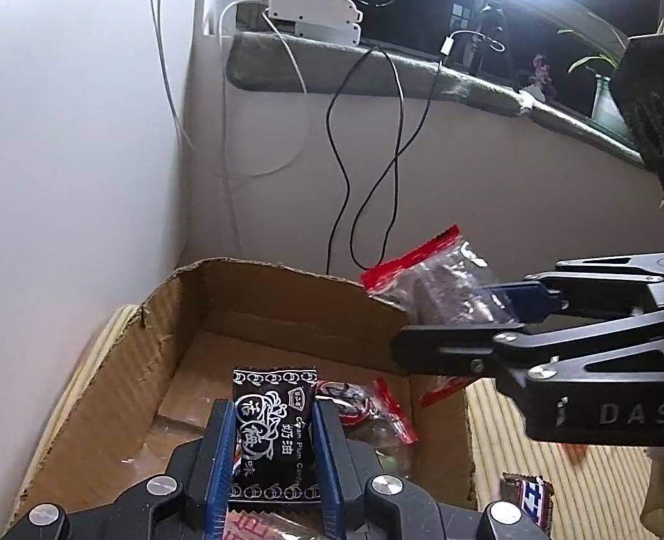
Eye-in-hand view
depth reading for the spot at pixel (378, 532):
6.6 centimeters
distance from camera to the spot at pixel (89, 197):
25.0 centimeters
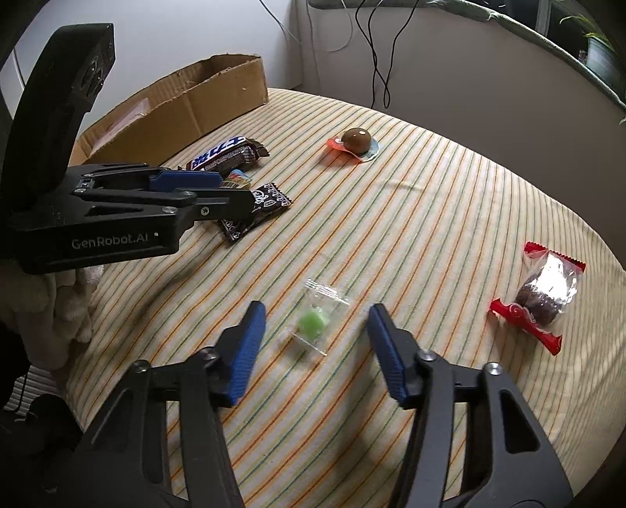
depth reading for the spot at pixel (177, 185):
14.8 centimeters
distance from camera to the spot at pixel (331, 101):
24.9 centimeters
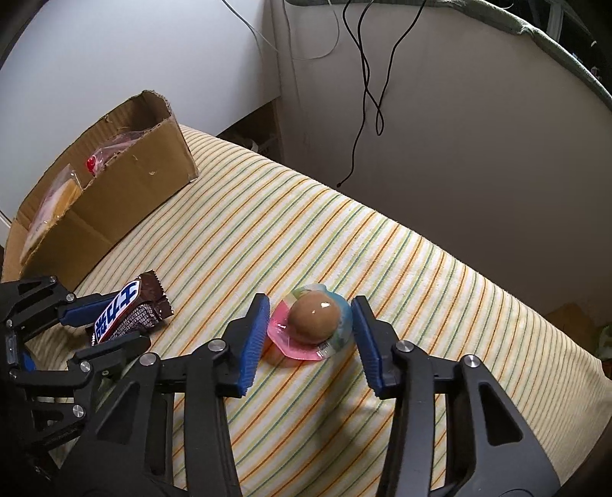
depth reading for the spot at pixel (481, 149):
30.0 centimeters
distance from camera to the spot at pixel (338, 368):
10.7 centimeters
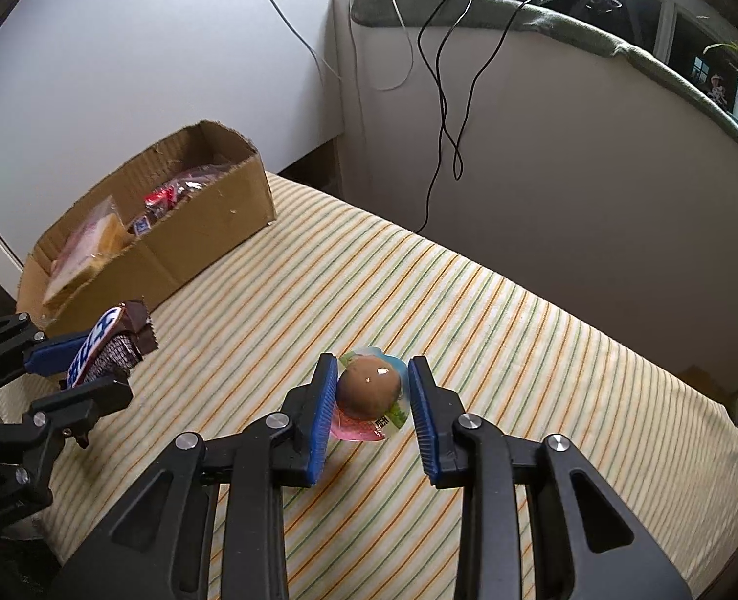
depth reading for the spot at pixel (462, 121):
40.5 centimeters
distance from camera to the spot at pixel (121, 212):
23.8 centimeters
